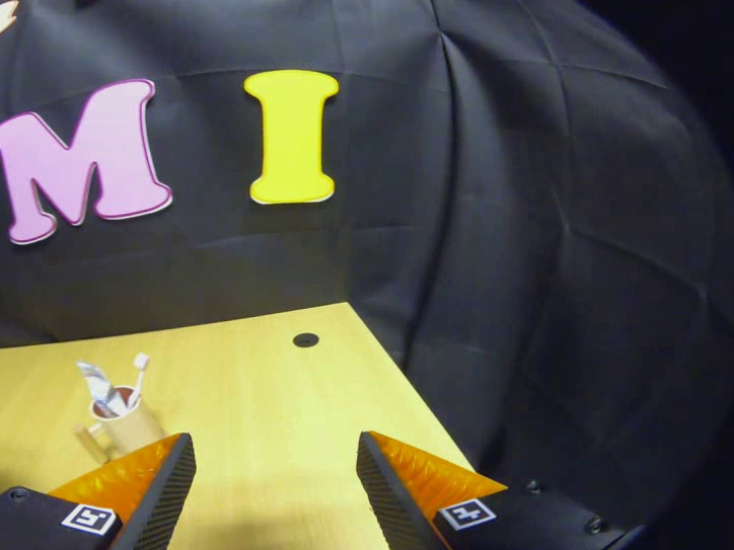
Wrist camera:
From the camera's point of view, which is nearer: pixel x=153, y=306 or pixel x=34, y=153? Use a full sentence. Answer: Of pixel x=153, y=306 and pixel x=34, y=153, the one in front from the camera's view is pixel x=34, y=153.
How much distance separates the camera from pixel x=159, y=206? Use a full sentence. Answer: The z-distance from the camera to pixel x=159, y=206 is 19.8 inches.
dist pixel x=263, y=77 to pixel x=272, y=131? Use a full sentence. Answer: The real-world distance between pixel x=263, y=77 and pixel x=272, y=131 is approximately 5.0 inches.
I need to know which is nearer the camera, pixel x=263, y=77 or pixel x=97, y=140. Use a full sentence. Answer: Pixel x=263, y=77 and pixel x=97, y=140 differ in depth, and the closer of them is pixel x=97, y=140.
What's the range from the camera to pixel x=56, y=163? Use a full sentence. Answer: The distance from the camera to pixel x=56, y=163 is 13.8 inches.
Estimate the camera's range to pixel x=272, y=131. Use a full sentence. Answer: Pixel x=272, y=131 lies at roughly 21.2 inches from the camera.
